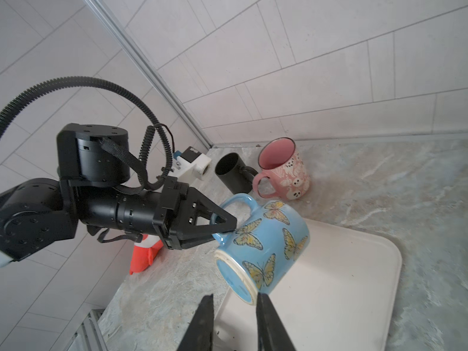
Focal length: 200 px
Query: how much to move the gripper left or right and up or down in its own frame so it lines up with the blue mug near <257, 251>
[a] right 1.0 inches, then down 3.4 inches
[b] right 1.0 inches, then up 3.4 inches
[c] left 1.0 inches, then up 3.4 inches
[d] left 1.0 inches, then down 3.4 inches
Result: [a] right 1.0 inches, then down 3.4 inches
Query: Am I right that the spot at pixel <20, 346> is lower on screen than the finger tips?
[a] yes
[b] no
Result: [a] yes
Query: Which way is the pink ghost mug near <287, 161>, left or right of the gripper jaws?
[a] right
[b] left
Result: [a] right
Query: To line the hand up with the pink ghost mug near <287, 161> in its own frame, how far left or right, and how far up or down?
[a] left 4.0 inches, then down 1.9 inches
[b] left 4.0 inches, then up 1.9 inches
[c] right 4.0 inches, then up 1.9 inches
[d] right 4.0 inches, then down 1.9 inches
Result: [d] right 4.0 inches, then down 1.9 inches
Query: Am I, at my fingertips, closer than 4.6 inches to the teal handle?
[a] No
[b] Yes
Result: [a] No
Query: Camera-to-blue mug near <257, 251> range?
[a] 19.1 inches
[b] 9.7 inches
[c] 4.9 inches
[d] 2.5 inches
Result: [b] 9.7 inches
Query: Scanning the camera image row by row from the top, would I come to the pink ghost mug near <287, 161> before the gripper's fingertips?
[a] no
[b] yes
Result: [b] yes
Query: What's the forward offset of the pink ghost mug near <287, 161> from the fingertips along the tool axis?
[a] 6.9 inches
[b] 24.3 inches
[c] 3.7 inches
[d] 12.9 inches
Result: [d] 12.9 inches
